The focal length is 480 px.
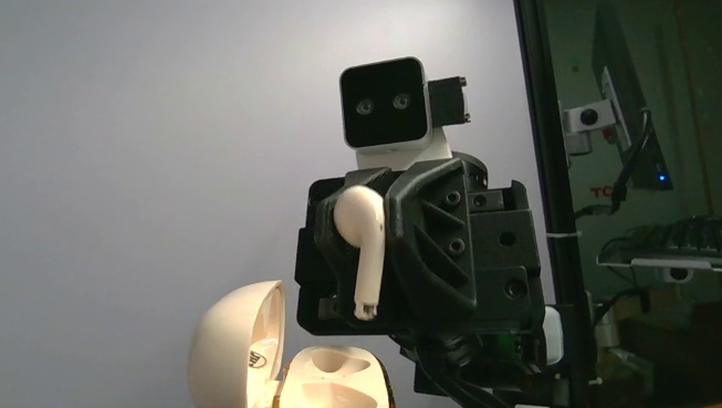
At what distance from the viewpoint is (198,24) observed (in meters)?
0.654

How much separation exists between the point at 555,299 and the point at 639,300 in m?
0.133

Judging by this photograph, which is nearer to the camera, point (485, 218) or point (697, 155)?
point (485, 218)

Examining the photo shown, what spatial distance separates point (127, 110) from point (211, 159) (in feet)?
0.436

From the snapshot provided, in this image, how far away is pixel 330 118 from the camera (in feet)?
2.221

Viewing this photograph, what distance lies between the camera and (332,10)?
2.247ft

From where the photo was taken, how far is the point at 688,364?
9.234ft

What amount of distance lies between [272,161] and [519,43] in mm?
407

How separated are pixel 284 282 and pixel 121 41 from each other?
40.3 cm

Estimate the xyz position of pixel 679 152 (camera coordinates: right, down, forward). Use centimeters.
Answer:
(176.4, -29.1, 275.7)

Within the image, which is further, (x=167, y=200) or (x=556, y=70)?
(x=556, y=70)

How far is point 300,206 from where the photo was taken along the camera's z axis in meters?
0.665

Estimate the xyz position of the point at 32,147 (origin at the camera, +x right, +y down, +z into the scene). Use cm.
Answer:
(-43.9, -7.5, 61.0)

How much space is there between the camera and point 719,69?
2800mm

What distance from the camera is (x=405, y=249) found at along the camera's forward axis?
0.143 m

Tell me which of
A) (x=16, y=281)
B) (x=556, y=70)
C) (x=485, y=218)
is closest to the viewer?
(x=485, y=218)

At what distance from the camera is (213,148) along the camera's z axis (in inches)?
25.55

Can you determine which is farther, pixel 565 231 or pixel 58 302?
pixel 565 231

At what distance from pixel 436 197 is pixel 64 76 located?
2.087 ft

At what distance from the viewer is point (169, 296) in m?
0.632

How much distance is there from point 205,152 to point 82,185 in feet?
0.550

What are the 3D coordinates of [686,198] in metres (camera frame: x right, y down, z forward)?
(1.795, -0.033, 2.762)

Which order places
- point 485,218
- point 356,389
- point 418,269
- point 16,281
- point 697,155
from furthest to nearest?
point 697,155 > point 16,281 > point 485,218 > point 418,269 > point 356,389
